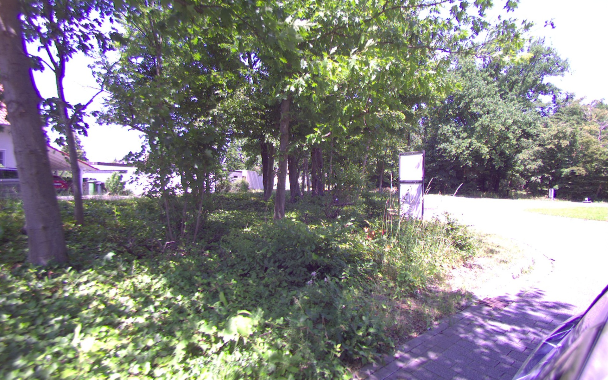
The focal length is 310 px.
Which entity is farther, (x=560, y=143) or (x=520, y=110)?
(x=520, y=110)

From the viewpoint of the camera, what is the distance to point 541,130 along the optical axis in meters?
32.3

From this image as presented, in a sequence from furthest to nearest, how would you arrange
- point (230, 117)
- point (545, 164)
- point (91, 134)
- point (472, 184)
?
1. point (472, 184)
2. point (545, 164)
3. point (230, 117)
4. point (91, 134)

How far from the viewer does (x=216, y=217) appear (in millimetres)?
10111

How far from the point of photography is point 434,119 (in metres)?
39.2

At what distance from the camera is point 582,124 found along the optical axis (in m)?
32.8

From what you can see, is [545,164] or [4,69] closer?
[4,69]

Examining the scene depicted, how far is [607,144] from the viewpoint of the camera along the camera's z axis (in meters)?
31.9

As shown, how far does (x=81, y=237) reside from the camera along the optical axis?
19.9 feet

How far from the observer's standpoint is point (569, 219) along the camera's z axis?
42.2ft

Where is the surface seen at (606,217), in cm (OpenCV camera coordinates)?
(1207, 117, 1239)

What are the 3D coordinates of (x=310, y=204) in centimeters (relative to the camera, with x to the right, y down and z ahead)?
(53, 88, 1608)

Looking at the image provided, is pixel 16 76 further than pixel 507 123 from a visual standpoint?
No

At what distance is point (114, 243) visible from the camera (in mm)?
5622

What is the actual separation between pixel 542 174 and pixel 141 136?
36699 millimetres

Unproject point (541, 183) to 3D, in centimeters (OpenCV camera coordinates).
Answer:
(2538, -32, 3304)

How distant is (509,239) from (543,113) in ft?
123

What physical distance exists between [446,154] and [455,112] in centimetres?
546

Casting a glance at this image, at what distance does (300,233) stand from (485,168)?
151ft

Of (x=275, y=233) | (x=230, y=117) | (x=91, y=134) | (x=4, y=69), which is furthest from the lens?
(x=230, y=117)

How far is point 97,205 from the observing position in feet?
33.8

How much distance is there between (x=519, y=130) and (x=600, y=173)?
7.58 meters

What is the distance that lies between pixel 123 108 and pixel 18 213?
515 centimetres
